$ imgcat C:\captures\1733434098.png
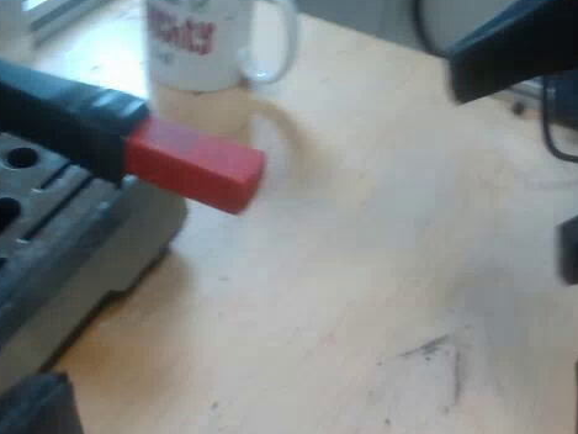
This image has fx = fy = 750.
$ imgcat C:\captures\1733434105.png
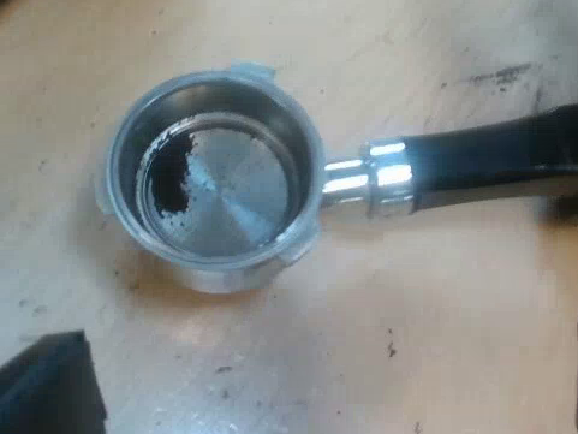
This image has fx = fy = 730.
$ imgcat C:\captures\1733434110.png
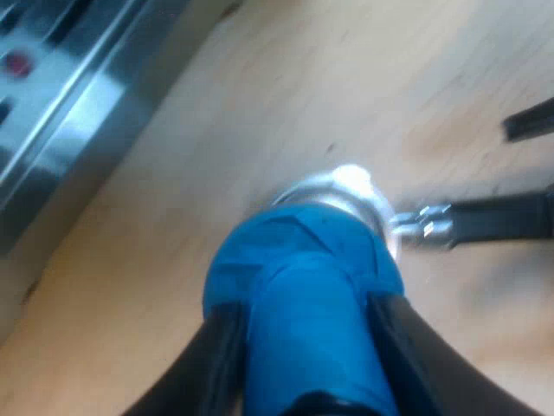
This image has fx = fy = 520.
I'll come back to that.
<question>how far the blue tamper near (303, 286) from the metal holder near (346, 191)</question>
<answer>That's roughly 146 mm.</answer>
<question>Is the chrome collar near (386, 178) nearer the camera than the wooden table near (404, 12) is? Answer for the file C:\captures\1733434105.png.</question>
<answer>yes</answer>
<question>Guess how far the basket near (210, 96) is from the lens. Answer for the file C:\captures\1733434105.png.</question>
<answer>221 mm or so.</answer>
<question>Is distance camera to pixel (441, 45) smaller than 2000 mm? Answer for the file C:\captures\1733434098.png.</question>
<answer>yes</answer>
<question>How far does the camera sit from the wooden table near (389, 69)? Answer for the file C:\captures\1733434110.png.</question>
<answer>Close to 259 mm.</answer>
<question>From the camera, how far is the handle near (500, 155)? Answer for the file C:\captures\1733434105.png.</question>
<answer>The handle near (500, 155) sits about 236 mm away.</answer>
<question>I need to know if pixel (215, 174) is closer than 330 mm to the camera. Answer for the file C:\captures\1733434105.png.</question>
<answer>yes</answer>
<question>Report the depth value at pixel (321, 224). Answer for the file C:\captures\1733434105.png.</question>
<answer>Somewhere near 252 mm.</answer>
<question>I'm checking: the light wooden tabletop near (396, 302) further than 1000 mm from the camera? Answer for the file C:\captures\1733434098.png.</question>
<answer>no</answer>
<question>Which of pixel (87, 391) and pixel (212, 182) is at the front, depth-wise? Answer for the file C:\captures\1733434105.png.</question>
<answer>Should be pixel (87, 391).</answer>
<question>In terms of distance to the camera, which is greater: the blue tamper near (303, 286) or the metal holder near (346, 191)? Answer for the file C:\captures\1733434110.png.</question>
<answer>Looks like the metal holder.</answer>
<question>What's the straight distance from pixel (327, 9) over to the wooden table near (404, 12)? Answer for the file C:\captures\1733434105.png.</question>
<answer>Close to 35 mm.</answer>
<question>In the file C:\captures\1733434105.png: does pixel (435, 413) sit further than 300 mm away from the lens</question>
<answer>no</answer>
